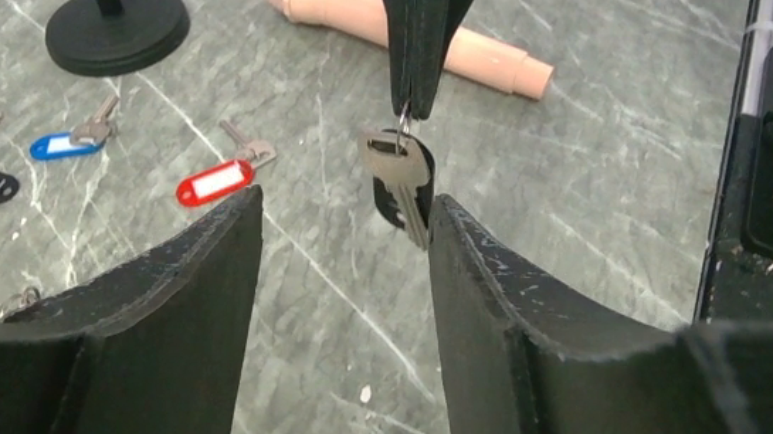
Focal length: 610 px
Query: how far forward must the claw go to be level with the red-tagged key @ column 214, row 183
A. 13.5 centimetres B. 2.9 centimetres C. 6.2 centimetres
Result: A
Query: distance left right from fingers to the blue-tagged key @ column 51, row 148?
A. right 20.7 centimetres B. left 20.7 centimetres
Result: B
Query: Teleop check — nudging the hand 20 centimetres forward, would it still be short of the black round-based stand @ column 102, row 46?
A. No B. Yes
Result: B
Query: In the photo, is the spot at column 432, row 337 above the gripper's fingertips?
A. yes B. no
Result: B
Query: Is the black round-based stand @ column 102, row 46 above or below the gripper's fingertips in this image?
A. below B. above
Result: B
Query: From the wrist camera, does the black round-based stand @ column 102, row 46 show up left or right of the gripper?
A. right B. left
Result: B
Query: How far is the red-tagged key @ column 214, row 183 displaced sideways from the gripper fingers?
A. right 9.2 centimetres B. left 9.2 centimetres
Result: B
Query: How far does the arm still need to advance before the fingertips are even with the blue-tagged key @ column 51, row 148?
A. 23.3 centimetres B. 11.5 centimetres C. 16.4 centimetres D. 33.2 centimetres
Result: C
